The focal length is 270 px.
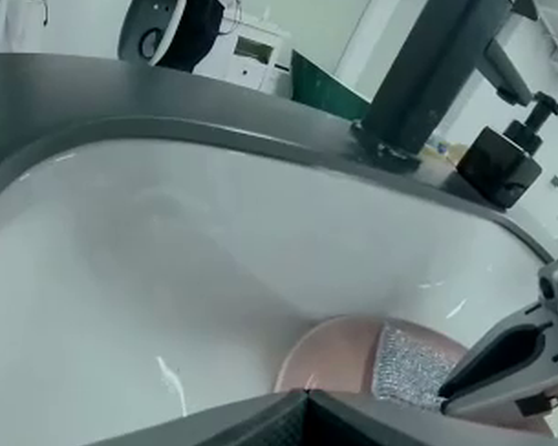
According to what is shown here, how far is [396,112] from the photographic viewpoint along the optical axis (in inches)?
7.37

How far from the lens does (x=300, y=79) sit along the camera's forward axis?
86.55 inches

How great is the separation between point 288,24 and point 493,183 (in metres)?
2.761

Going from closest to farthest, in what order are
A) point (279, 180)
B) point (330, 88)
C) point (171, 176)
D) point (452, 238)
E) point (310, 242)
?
point (171, 176) < point (279, 180) < point (310, 242) < point (452, 238) < point (330, 88)

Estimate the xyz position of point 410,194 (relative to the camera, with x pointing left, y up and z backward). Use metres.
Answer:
(-0.098, 0.023, -0.195)

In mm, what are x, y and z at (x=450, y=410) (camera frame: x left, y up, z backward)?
(-125, -135, -151)

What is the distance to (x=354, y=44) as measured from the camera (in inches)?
99.09

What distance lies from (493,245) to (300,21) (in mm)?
2842

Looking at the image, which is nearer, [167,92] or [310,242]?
[167,92]

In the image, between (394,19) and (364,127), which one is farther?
(394,19)

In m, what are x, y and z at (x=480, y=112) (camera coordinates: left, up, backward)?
(-2.706, 1.603, -3.166)

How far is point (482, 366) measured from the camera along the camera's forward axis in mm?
170

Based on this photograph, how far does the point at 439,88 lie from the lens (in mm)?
171

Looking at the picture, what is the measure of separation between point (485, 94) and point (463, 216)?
415.6 cm

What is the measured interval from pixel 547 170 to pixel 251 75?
4.152m

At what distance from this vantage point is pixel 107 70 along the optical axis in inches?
6.01

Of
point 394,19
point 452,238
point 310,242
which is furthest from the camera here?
point 394,19

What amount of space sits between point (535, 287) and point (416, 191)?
21.8 centimetres

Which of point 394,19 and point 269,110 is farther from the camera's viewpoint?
point 394,19

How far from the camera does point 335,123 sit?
220 millimetres

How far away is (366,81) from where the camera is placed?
287.0 centimetres

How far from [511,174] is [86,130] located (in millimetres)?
357

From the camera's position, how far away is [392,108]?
18.8cm
